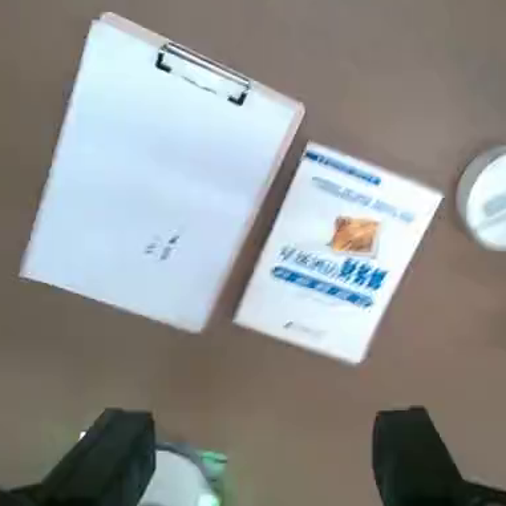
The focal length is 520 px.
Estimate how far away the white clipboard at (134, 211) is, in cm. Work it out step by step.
Actual span ≈ 30.9 cm
Edge pixels: (95, 299), (203, 57)
Span in the image = √((203 − 95)² + (299 − 57)²) = 265 px
Depth = focal length × actual span ÷ span in the image = 520 × 30.9 ÷ 265 = 60.6 cm
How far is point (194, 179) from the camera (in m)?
0.571
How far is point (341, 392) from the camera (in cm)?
71.5
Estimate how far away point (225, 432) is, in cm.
72.3
